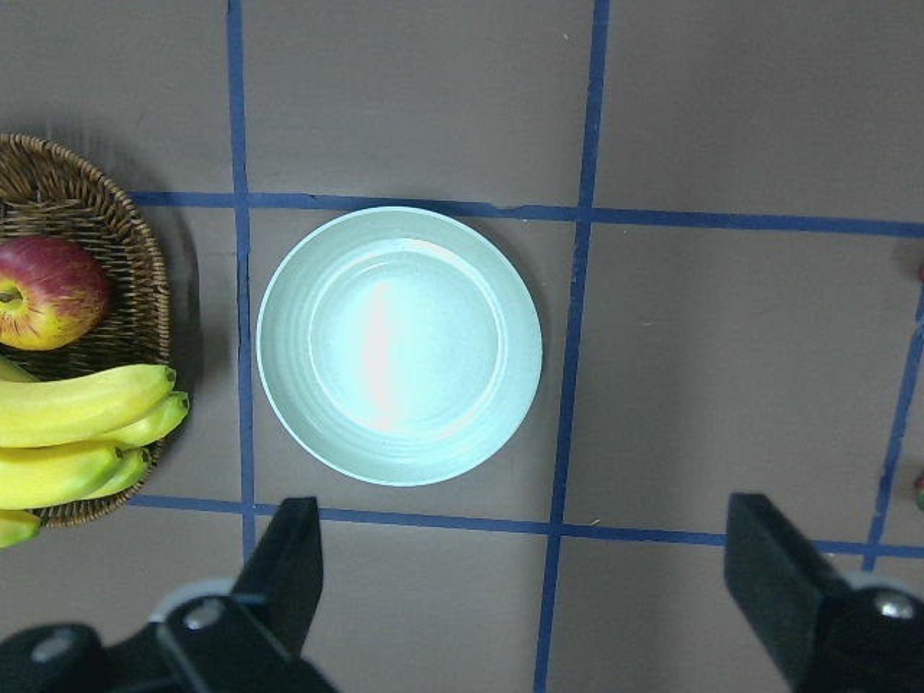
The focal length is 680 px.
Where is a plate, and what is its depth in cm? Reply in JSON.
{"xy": [400, 342], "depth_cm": 48.4}
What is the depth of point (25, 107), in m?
0.467
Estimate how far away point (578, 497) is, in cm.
51.2
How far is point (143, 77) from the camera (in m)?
0.459
